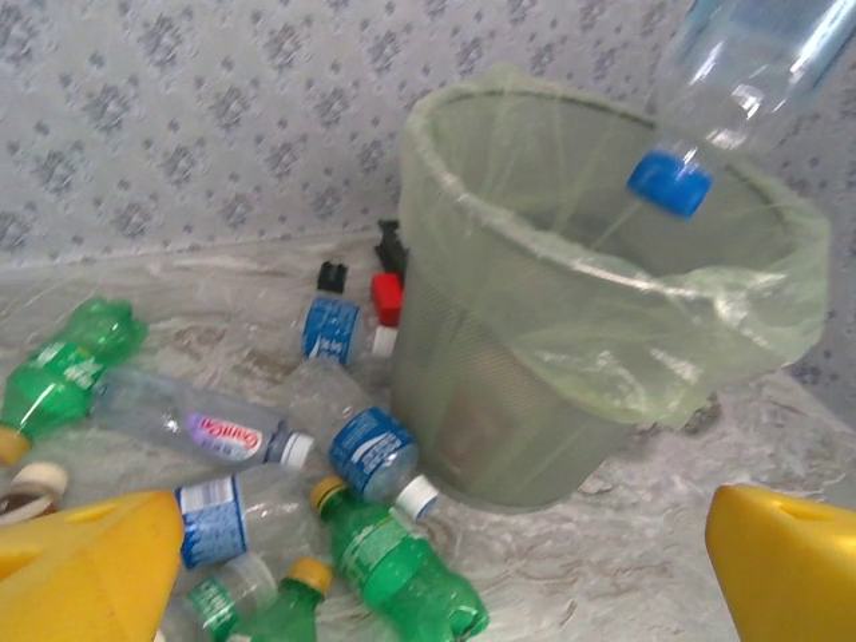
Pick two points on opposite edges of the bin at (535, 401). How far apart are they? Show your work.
Real size ≈ 29.3 cm
Edges: (605, 458), (619, 106)
Size in pixels = √((619 − 605)² + (458 − 106)²) = 352 px
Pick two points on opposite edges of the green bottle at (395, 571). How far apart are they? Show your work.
Real size ≈ 5.7 cm
Edges: (365, 601), (427, 540)
Size in pixels = √((427 − 365)² + (601 − 540)²) = 87 px
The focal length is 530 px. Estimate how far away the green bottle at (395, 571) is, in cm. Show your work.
Depth = focal length × real size / size in pixels = 530 × 5.7 / 87 = 34.7 cm
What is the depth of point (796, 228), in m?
0.319
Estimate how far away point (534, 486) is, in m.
0.431
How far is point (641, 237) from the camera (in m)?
0.467
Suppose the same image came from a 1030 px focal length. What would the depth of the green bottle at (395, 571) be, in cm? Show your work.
Depth = focal length × real size / size in pixels = 1030 × 5.7 / 87 = 67.5 cm
